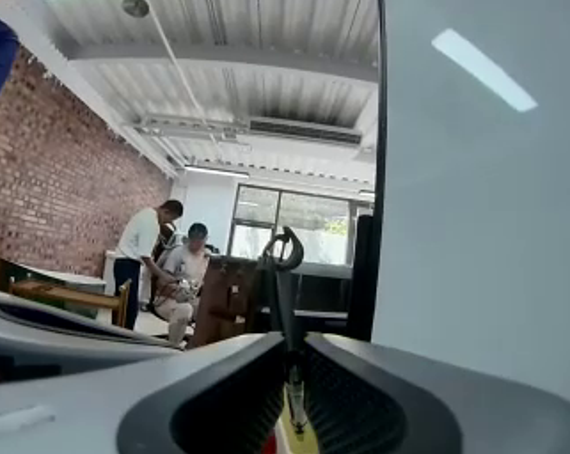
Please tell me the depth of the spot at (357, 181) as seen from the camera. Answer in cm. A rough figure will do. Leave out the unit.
434

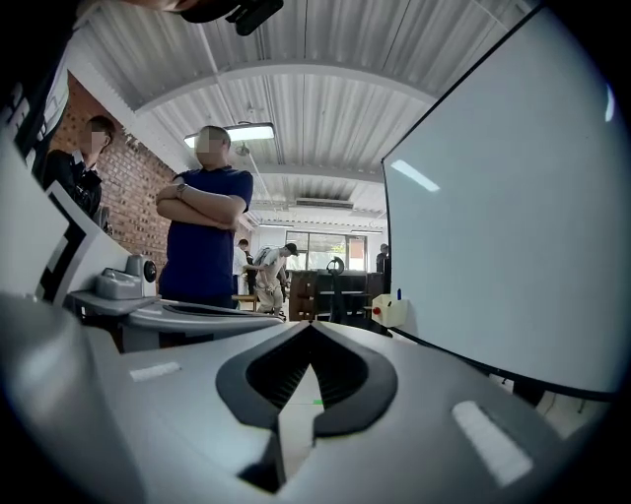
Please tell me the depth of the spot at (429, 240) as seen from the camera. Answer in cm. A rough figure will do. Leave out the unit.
47

